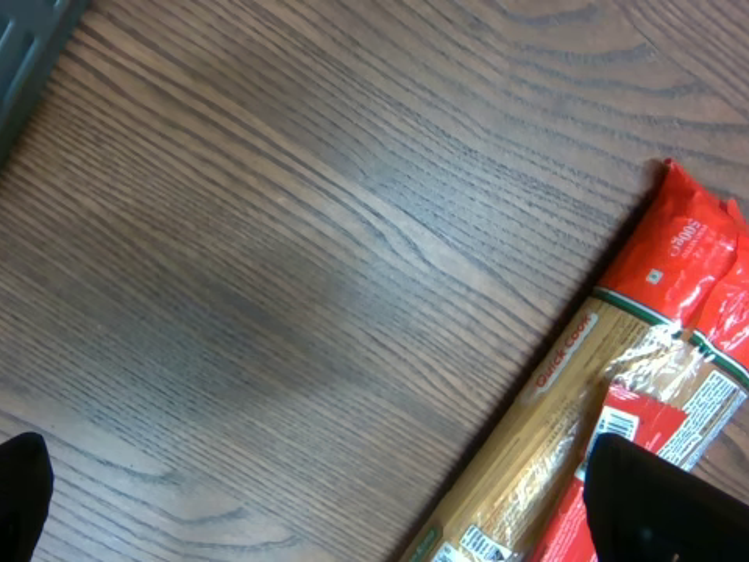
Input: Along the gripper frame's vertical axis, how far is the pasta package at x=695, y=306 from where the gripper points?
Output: 28 mm down
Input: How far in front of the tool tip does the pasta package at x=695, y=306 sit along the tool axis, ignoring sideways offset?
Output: roughly 111 mm
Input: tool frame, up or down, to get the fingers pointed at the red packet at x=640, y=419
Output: down
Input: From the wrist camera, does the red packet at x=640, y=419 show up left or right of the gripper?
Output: right
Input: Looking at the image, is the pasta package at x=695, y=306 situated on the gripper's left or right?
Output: right
